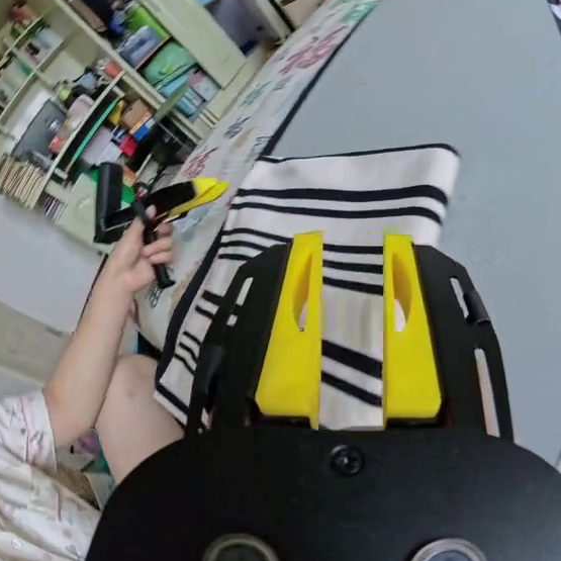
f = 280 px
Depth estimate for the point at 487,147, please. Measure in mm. around 222 mm
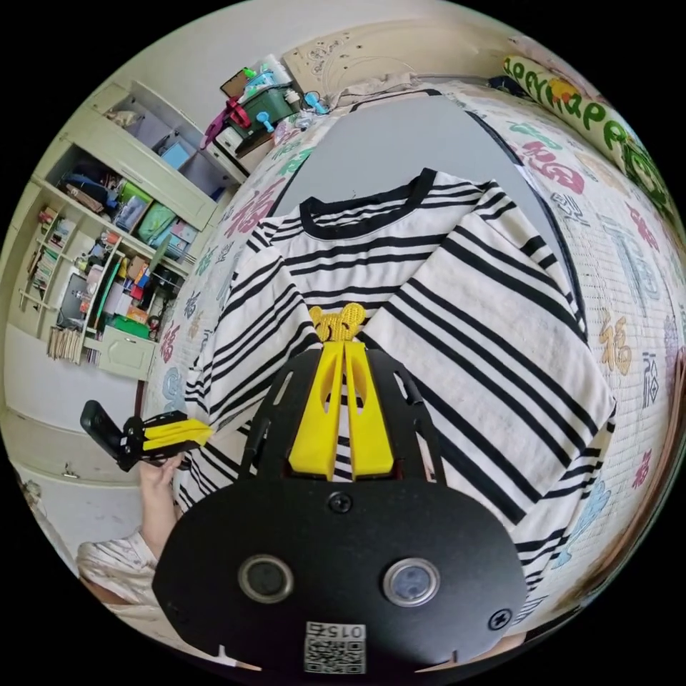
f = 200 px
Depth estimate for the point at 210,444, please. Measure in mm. around 283 mm
